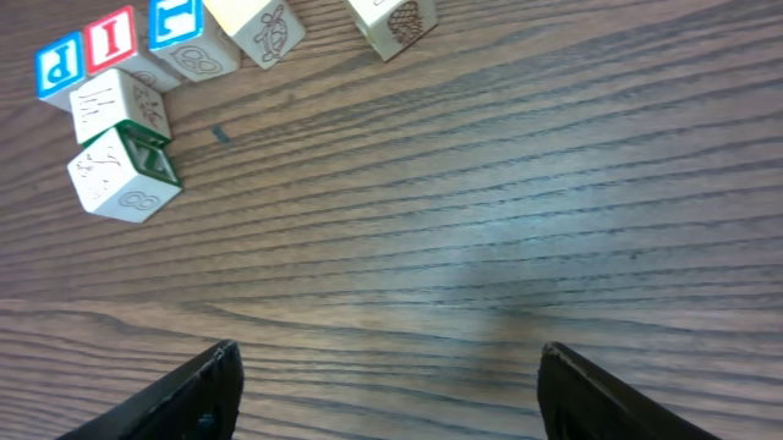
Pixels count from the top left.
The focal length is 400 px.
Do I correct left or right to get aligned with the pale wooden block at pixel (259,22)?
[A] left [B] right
[A]
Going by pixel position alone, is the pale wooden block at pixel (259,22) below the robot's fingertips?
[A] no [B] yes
[A]
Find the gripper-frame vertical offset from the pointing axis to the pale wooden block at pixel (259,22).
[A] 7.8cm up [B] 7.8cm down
[A]
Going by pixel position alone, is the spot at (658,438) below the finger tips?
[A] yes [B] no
[A]
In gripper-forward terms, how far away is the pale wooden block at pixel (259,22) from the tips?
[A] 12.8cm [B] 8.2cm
[A]
